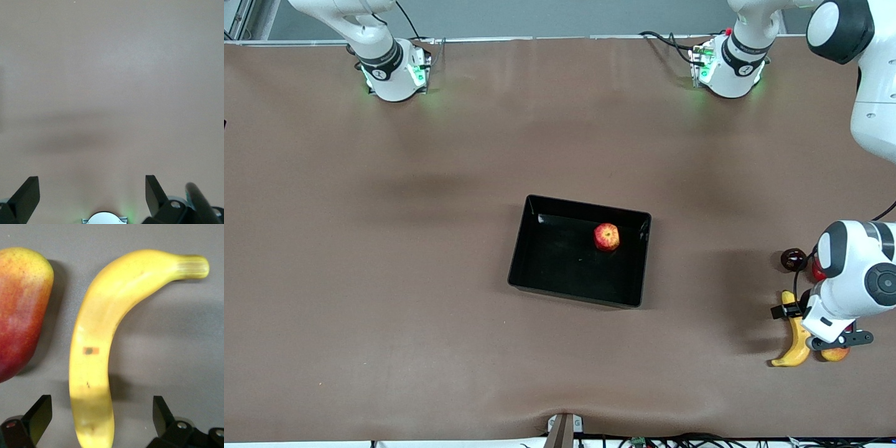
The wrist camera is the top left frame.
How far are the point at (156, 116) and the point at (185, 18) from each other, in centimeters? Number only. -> 33.9
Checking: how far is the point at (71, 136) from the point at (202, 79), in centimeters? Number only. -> 51.1
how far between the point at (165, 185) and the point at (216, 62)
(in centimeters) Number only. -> 49.0
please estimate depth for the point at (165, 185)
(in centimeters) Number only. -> 71.1
